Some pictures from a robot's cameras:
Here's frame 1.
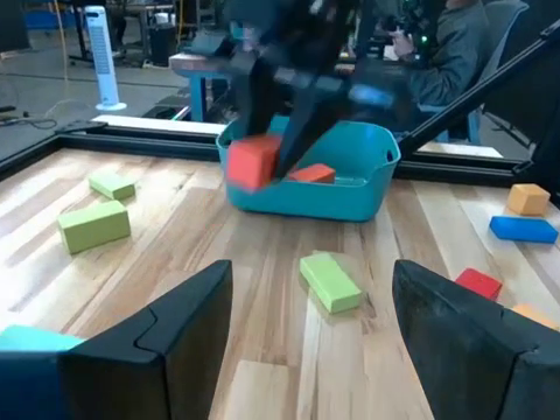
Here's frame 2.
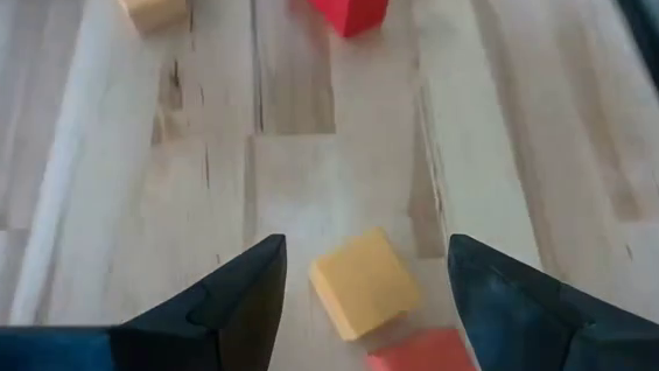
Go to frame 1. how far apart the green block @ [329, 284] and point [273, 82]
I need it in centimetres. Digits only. 17.3
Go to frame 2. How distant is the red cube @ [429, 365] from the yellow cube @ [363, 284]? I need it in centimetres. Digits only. 3.4
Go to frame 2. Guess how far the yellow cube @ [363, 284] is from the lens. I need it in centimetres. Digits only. 13.5
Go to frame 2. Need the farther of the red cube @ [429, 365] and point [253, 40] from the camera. point [253, 40]
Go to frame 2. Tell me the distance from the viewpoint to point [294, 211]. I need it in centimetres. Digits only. 16.4
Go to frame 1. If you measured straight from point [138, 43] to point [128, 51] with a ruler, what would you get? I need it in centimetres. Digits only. 16.9
